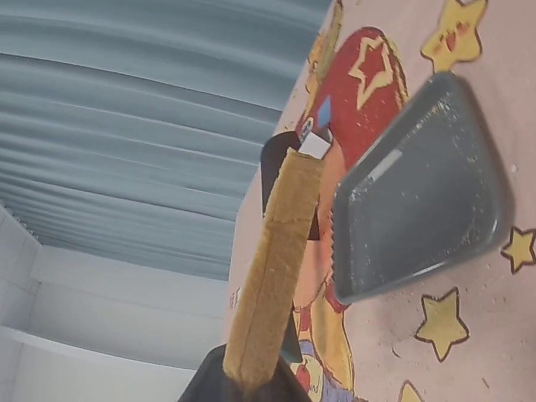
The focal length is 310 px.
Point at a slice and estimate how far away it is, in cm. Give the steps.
Position in the image: (275, 268)
Endpoints: (249, 266), (298, 280)
Span in pixels = √((298 - 249)² + (280 - 266)²) = 51 px
Actual span ≈ 1.4 cm
Depth = focal length × actual span / span in pixels = 310 × 1.4 / 51 = 8.5 cm
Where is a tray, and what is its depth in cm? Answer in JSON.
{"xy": [419, 192], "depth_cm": 17.6}
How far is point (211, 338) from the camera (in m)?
3.662
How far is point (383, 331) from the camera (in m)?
0.184
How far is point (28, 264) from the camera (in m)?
3.306
